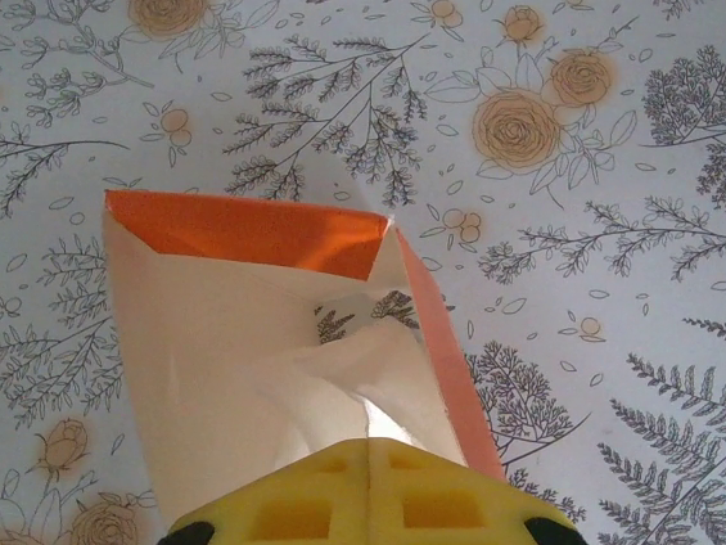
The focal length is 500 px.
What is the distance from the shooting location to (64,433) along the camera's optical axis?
0.664ft

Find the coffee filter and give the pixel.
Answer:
(243,350)

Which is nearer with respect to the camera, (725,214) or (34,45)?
(725,214)

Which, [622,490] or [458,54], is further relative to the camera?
[458,54]

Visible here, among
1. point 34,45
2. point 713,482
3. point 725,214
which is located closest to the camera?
point 713,482

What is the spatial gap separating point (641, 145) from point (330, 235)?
0.200 metres

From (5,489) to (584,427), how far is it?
23.2 centimetres

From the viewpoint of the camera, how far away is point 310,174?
22.6cm

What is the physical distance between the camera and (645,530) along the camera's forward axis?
18.9cm

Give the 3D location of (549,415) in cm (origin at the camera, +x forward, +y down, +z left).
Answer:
(20.0, 5.7, -7.4)

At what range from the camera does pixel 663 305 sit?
0.685 feet

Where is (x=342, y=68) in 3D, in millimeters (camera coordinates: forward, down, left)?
(238, -97, 10)

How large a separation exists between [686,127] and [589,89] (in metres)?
0.047

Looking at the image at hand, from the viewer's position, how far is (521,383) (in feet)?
0.666

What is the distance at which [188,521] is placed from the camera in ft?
0.209

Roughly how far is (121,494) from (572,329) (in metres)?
0.194

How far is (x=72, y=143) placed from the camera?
23.2 centimetres

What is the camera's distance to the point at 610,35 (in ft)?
0.783
